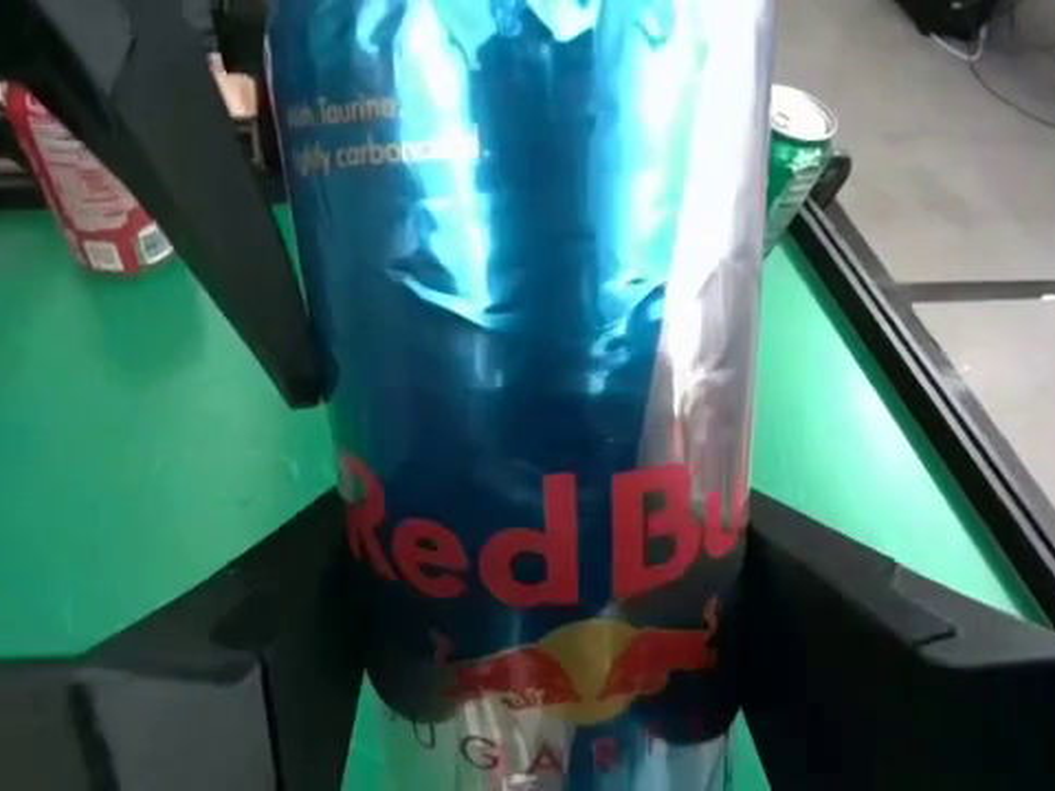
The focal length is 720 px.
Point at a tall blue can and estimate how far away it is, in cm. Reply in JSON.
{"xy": [526, 135], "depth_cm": 5.9}
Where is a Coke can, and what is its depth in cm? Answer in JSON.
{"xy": [121, 244], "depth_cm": 39.4}
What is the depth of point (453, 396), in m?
0.067
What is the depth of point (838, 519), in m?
0.398
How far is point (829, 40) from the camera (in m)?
2.666
